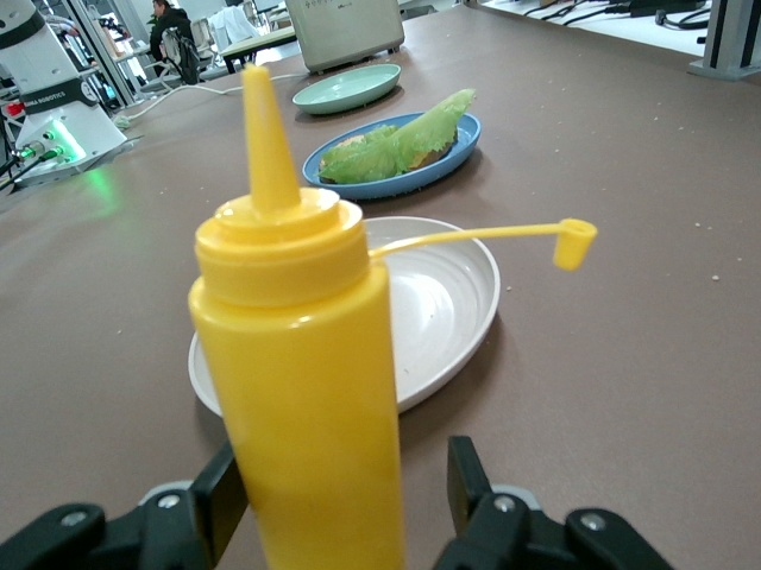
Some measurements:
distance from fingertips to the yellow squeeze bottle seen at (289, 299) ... 9.3 cm
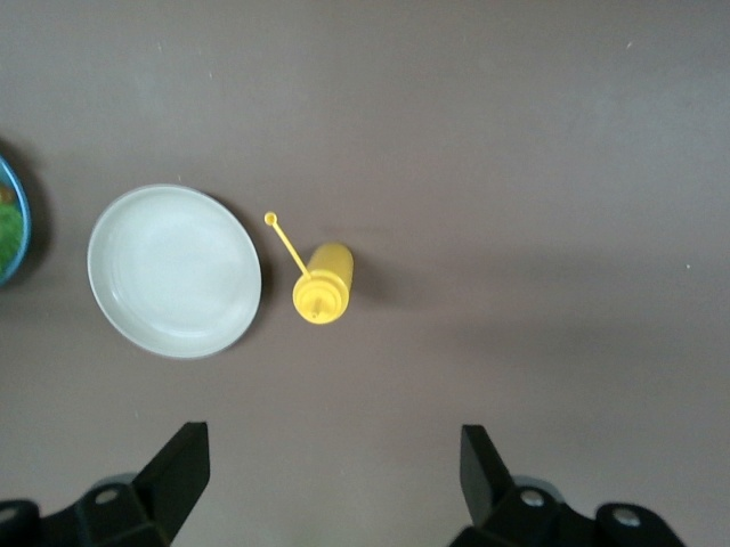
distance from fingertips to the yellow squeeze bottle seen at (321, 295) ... 20.7 cm
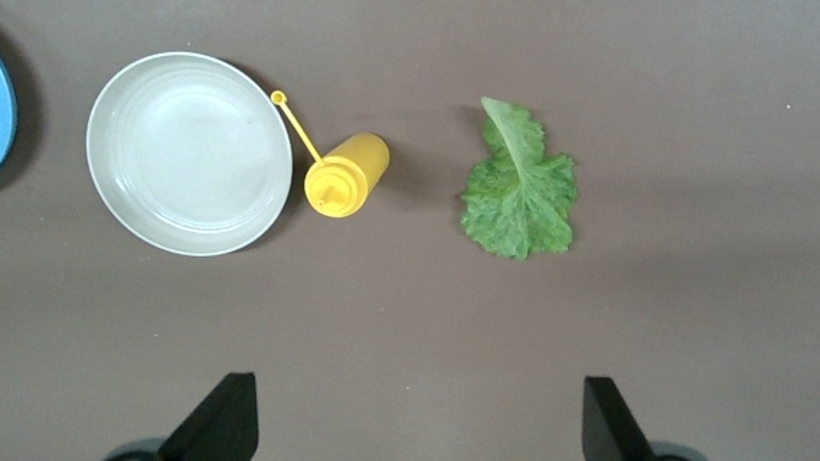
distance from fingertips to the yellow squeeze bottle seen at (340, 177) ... 26.4 cm
